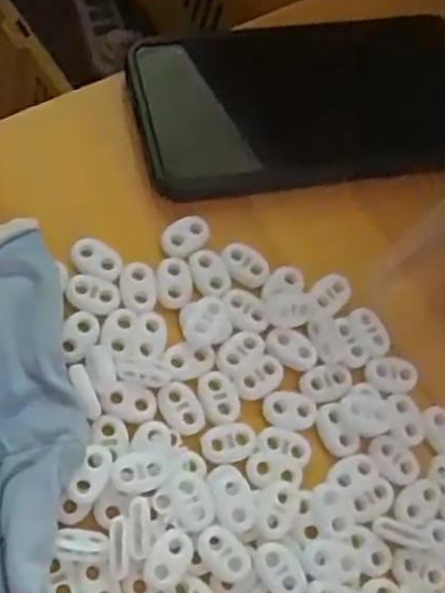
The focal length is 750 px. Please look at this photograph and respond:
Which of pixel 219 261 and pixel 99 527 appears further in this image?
pixel 219 261

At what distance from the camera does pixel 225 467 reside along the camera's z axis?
0.291 meters

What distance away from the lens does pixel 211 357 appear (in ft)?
1.009

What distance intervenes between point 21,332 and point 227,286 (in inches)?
3.53

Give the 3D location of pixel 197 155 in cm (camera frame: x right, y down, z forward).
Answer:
(-1.2, -6.2, 34.0)

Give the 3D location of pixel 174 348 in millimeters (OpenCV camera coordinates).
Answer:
(-20, 22, 305)

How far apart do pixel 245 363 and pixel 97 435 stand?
68mm

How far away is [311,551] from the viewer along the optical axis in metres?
0.284

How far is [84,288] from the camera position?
1.004 ft

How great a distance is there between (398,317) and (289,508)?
0.097 m

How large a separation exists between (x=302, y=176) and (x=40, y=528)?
0.643 feet

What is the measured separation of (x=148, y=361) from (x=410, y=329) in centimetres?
11.5

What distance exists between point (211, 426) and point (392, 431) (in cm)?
7.6

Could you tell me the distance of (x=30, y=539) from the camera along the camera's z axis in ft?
0.834

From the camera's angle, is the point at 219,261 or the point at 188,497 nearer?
the point at 188,497

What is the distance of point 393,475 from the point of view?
30.7 cm

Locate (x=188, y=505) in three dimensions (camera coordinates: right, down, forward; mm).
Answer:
(-13, 80, 278)

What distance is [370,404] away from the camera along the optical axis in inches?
12.15

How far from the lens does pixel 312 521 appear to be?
0.290m

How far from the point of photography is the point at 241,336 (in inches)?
12.35
